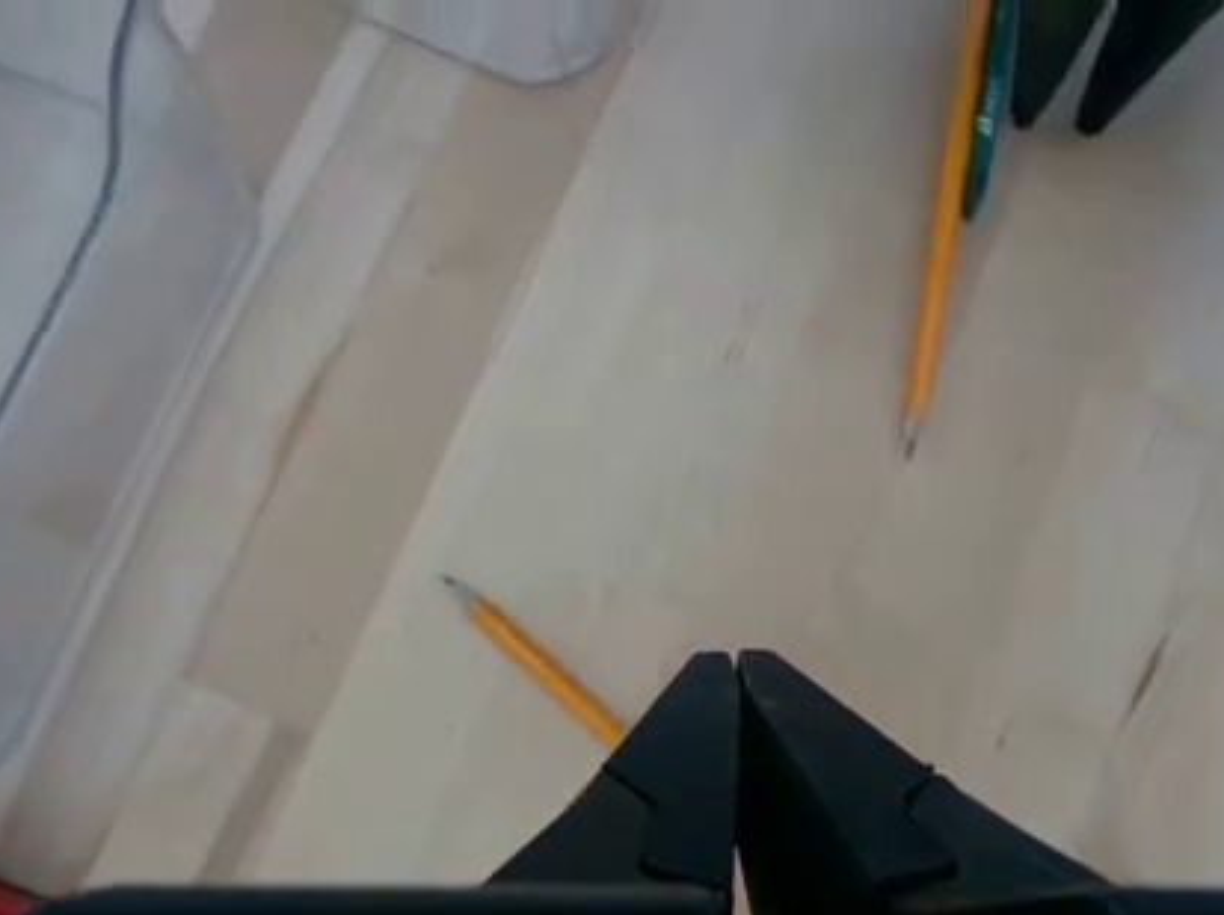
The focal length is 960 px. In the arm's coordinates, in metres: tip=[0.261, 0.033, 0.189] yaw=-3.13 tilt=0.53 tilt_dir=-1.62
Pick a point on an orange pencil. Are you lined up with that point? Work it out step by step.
Orange pencil: pixel (499, 626)
Where the gripper would land: (656, 717)
Error right in the image ≈ -0.050 m
Error up in the image ≈ 0.029 m
Image right, in the arm's axes = (cos(yaw), sin(yaw)) = (cos(-3.13), sin(-3.13)) = (-1.000, -0.012)
Image up, in the arm's axes = (-sin(yaw), cos(yaw)) = (0.012, -1.000)
Move = error right * image right + error up * image up = -0.050 * (-1.000, -0.012) + 0.029 * (0.012, -1.000) = (0.050, -0.028) m
New position = tip + move = (0.261, 0.033) + (0.050, -0.028) = (0.311, 0.005) m
Length of the move = sqrt(0.050^2 + (-0.028)^2) = 0.057 m
Lined up (within 0.02 m)? 0.057 >= 0.02, so no
